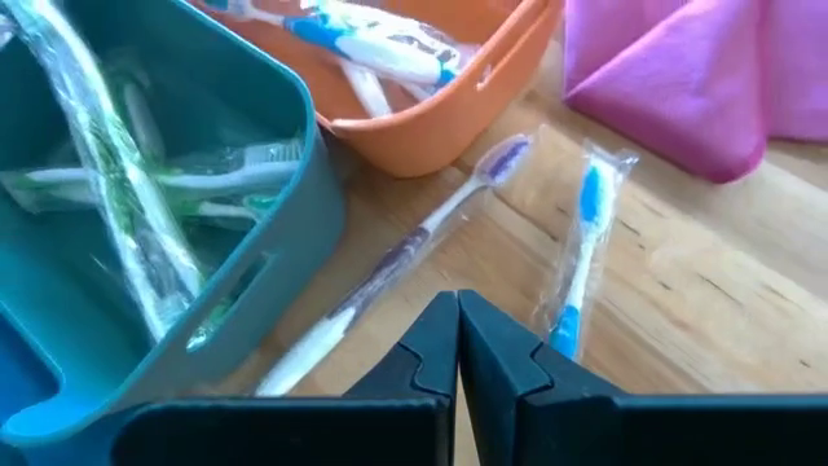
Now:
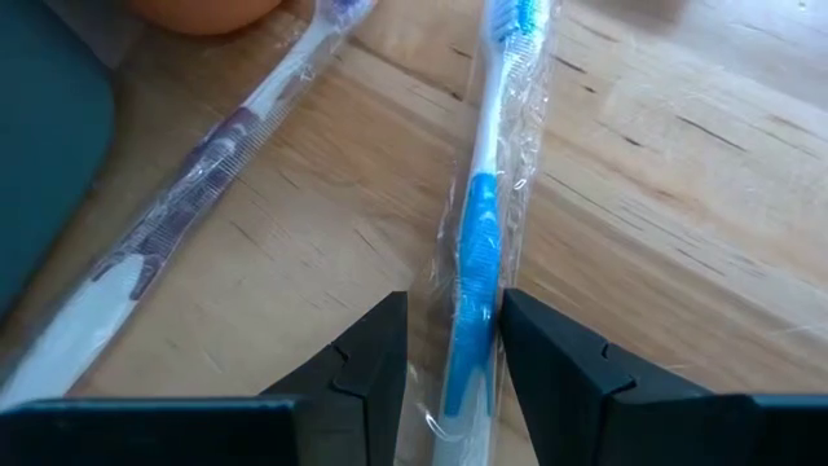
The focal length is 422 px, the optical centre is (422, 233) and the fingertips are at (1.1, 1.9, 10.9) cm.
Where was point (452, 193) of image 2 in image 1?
[540, 298]
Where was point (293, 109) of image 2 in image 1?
[451, 232]
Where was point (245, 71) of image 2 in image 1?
[421, 200]
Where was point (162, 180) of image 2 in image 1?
[366, 262]
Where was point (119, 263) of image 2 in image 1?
[343, 311]
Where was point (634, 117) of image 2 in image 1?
[669, 270]
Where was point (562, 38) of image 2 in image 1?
[627, 209]
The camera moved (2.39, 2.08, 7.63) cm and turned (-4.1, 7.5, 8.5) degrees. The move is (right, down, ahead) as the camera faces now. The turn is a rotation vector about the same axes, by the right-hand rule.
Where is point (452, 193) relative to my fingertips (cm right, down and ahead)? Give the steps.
Match in image 1: (540, 298)
Lens distortion: small
Corrected for the turn = (540, 298) rotated by (4.1, -7.5, -8.5) degrees = (488, 253)
Disparity in y = 253 - 193 = 60 px
Pixels from centre = 253 - 233 = 20 px
Depth = (focal length × move down - pixels from centre × move ahead) / disparity = (422 × 2.08 - 20 × 7.63) / 60 = (877.76 - 152.6) / 60 = 725.16 / 60 = 12.1 cm
Right of the camera = (x - centre x) × depth / focal length = (452 - 422) × 12.1 / 422 = 0.9 cm
Down from the camera = (y - centre y) × depth / focal length = (193 - 233) × 12.1 / 422 = -1.1 cm
Offset = (right, down, depth) - fingertips = (0.9, -1.1, 12.1) - (1.1, 1.9, 10.9) = (-0.2, -3.0, 1.2) cm
Between the fingers? no
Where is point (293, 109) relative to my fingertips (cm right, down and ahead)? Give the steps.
Match in image 1: (451, 232)
Lens distortion: small
Corrected for the turn = (451, 232) rotated by (4.1, -7.5, -8.5) degrees = (393, 202)
Disparity in x = 393 - 293 = 100 px
Pixels from centre = 393 - 422 = -29 px
Depth = (focal length × move right - pixels from centre × move ahead) / disparity = (422 × 2.39 - (-29) × 7.63) / 100 = (1008.58 - (-221.27)) / 100 = 1229.85 / 100 = 12.3 cm
Right of the camera = (x - centre x) × depth / focal length = (293 - 422) × 12.3 / 422 = -3.8 cm
Down from the camera = (y - centre y) × depth / focal length = (109 - 233) × 12.3 / 422 = -3.6 cm
Offset = (right, down, depth) - fingertips = (-3.8, -3.6, 12.3) - (1.1, 1.9, 10.9) = (-4.9, -5.5, 1.4) cm
Between the fingers? no
